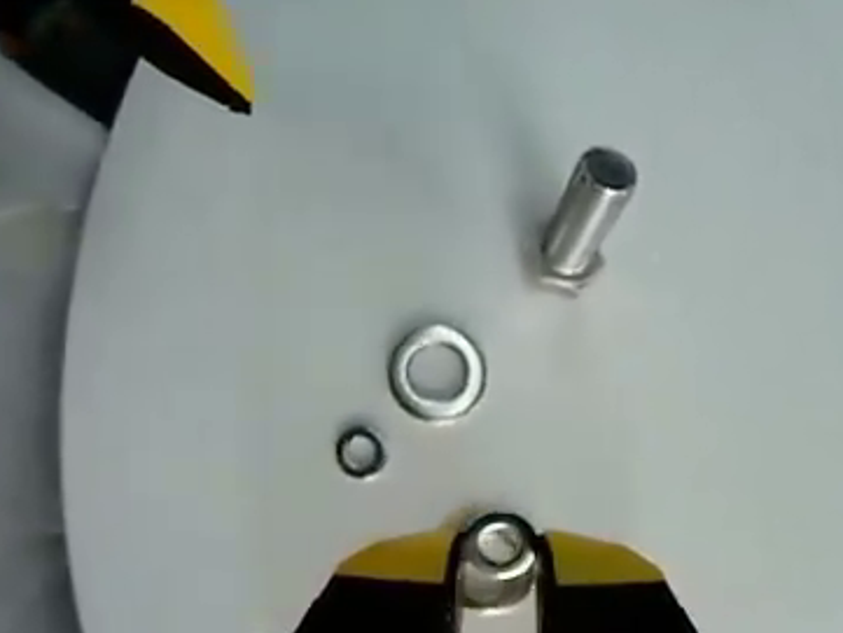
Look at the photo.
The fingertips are 37 mm off the table.
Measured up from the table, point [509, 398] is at 0 mm.
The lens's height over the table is 175 mm.
